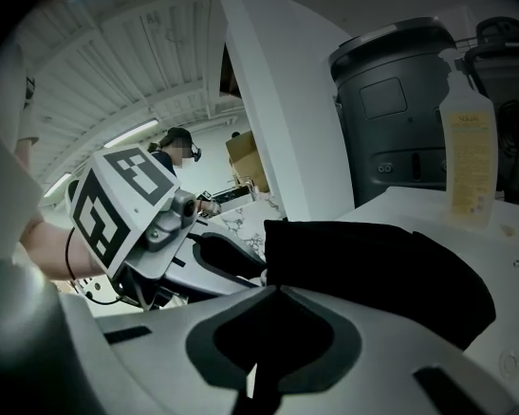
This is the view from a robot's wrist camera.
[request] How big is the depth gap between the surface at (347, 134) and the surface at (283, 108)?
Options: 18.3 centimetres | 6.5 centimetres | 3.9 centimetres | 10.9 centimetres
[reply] 10.9 centimetres
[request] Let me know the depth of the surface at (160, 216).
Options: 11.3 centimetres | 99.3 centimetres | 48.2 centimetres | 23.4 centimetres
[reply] 11.3 centimetres
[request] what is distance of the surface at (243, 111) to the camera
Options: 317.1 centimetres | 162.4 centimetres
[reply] 317.1 centimetres
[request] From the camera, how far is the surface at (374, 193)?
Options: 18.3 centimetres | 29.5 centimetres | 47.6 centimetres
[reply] 47.6 centimetres
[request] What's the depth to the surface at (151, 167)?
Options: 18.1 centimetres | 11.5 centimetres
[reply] 11.5 centimetres
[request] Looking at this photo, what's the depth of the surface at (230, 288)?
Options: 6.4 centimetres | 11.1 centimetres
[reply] 11.1 centimetres
